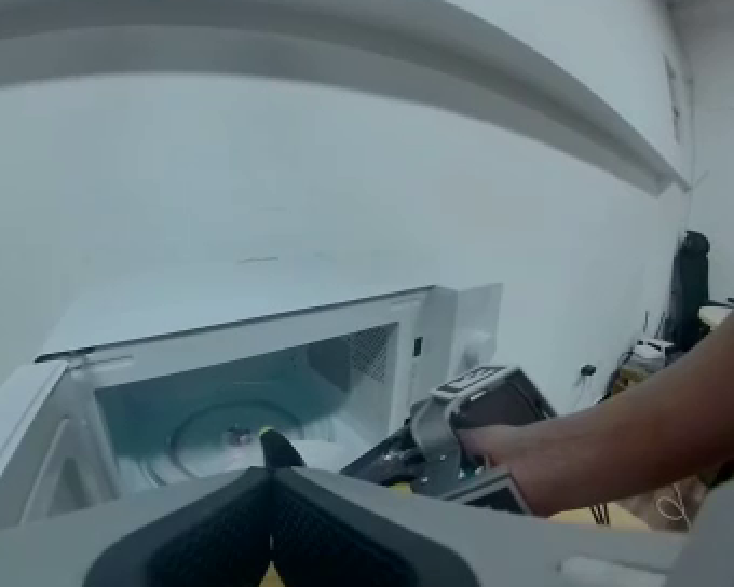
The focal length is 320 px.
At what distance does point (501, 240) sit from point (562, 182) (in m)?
0.424

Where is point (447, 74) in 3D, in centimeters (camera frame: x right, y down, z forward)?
(22.5, -53.8, 76.0)

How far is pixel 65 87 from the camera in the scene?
1.087ft

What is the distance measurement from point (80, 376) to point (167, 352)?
0.060m

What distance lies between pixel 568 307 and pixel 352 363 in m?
1.196

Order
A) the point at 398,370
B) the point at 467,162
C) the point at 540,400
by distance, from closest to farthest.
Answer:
the point at 540,400, the point at 398,370, the point at 467,162

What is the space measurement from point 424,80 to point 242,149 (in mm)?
475

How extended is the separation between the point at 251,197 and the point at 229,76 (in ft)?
0.739

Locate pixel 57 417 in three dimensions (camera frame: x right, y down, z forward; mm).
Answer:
(-153, 64, 109)

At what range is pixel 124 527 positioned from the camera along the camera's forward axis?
5.0 cm

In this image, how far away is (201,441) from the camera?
0.364 meters

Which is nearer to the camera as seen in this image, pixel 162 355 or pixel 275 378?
pixel 162 355

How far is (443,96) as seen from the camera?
29.86 inches

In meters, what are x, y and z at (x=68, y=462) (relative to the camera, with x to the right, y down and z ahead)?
(-0.151, 0.091, 0.110)

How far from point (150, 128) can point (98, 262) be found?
9.59 inches

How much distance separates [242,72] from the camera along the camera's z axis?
496mm

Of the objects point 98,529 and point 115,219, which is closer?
point 98,529

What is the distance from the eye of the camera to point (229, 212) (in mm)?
527

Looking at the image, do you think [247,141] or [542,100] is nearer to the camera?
[247,141]

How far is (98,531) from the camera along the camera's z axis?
0.046 m

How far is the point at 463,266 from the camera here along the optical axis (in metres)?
0.876

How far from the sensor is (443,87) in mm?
756

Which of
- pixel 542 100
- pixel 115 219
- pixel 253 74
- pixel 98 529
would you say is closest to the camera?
pixel 98 529
